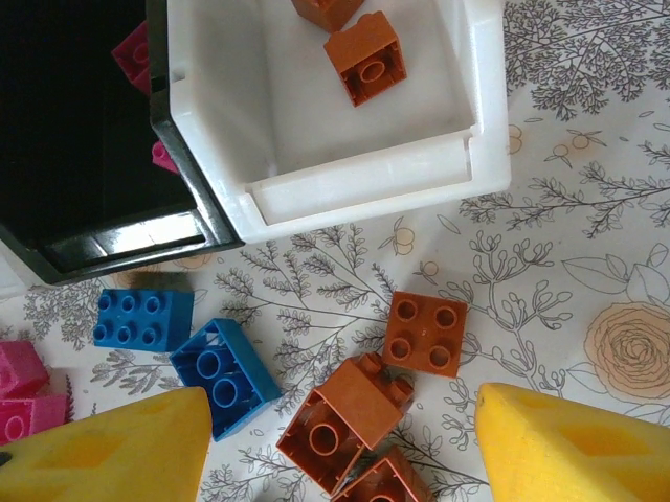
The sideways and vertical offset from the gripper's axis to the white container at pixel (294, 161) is 0.9 in to the left and 0.8 in up.
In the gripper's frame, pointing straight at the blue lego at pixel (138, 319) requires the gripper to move down.
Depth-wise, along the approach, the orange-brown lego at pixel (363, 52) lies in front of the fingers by 5.5 in.
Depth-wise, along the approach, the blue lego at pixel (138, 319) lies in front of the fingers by 4.4 in.
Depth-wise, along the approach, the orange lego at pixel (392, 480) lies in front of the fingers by 1.6 in.
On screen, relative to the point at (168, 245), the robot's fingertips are lower.
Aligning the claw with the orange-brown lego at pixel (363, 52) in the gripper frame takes 0.5 in to the right and 3.0 in up.
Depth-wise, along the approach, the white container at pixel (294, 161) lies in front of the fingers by 6.0 in.
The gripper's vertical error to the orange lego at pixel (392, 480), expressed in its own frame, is 3.3 in down.
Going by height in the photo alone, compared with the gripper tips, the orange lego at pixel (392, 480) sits lower.
